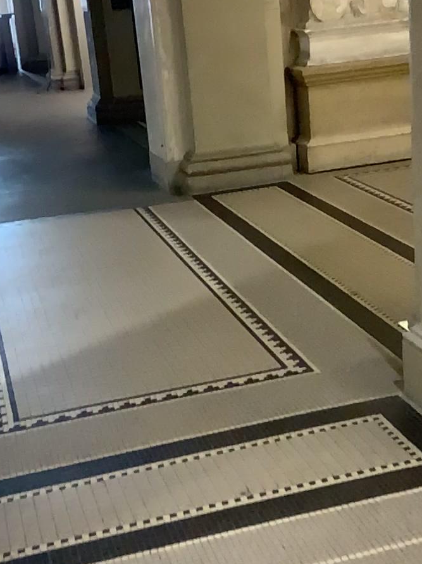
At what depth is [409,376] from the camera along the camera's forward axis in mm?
3489

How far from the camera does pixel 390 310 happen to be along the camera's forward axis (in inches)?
177

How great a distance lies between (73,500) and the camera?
3.08 metres

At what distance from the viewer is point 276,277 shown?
493 cm

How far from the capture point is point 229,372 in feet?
12.9

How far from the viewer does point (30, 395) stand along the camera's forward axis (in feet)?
12.7

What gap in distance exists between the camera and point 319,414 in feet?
11.5

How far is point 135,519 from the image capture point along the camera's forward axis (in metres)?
2.94
